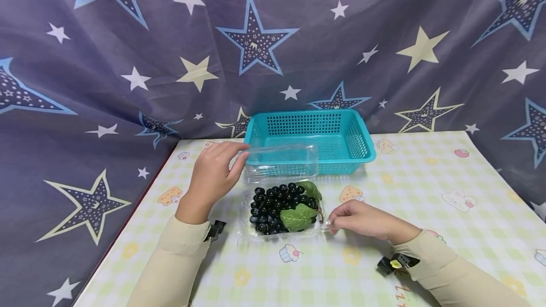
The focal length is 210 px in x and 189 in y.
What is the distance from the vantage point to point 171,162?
72.5 cm

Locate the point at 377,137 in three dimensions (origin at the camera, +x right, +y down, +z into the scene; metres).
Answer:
(0.344, -0.061, 0.730)

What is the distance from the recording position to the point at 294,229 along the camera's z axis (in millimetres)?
466

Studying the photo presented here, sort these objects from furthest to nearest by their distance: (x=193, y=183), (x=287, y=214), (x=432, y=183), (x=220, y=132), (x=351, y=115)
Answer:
1. (x=220, y=132)
2. (x=351, y=115)
3. (x=432, y=183)
4. (x=287, y=214)
5. (x=193, y=183)

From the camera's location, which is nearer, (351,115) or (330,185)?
(330,185)

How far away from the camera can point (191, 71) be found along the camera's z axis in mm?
553

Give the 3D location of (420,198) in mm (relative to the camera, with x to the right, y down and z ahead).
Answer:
(367, 130, 542)

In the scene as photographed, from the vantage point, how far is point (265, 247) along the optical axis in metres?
0.475

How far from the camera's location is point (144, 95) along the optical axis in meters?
0.557

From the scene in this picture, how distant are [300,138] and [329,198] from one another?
0.937 ft

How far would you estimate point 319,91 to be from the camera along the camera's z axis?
63.4cm

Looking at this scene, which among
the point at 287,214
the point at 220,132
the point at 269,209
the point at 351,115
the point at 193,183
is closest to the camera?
the point at 193,183

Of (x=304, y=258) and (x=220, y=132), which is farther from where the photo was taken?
(x=220, y=132)

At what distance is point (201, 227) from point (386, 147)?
608 millimetres

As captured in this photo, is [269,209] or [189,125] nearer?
[269,209]

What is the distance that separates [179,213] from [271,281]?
9.58 inches

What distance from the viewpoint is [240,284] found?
1.398 ft

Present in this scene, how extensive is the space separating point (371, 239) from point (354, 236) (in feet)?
0.122

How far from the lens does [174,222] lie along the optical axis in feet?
1.200

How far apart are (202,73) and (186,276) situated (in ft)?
1.727

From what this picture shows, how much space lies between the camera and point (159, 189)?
0.641 meters

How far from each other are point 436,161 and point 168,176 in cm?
84.4

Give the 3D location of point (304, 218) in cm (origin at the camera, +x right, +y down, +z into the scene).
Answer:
(5.3, 15.8, 45.2)
